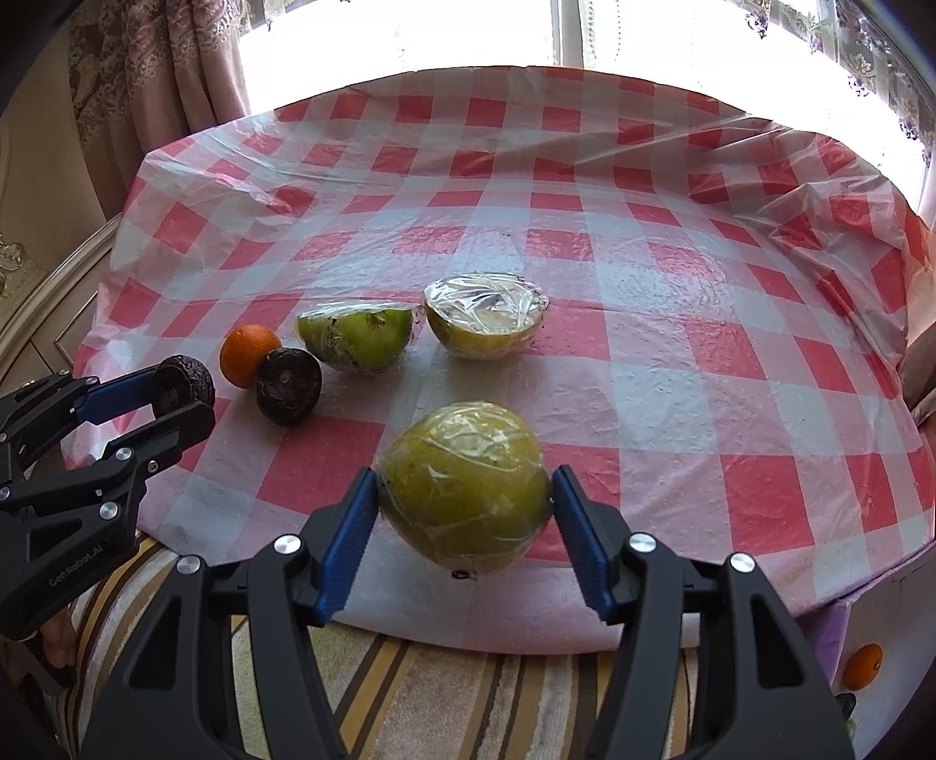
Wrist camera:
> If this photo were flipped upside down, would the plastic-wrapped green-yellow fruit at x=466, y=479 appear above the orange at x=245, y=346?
Yes
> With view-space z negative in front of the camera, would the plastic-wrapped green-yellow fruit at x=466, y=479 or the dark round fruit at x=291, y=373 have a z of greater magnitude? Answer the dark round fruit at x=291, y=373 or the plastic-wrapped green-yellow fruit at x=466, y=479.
The dark round fruit
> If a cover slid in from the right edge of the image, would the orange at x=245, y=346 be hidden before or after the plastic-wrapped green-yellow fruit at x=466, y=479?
After
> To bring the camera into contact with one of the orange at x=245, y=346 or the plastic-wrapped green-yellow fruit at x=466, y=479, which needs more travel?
The orange
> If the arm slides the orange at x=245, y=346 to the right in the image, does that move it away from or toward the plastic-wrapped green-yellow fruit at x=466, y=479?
Toward
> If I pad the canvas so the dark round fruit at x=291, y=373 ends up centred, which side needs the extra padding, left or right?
Left
